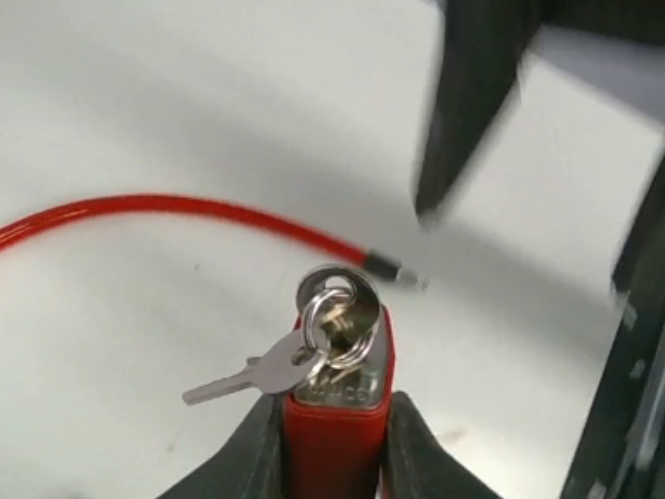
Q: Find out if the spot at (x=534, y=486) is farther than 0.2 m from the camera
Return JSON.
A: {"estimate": true}
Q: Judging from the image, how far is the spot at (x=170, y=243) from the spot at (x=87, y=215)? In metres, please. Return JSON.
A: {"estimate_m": 0.060}
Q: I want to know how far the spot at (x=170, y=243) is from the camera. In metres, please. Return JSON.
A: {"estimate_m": 0.480}
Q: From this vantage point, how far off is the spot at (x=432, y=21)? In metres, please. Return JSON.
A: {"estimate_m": 0.651}
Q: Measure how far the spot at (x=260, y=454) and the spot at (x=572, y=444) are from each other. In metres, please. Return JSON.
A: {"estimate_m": 0.410}
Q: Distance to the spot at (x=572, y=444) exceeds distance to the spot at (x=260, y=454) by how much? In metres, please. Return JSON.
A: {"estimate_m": 0.354}
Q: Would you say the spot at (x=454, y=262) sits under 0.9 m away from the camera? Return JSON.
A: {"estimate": true}
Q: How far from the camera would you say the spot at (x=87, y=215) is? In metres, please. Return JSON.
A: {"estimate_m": 0.476}
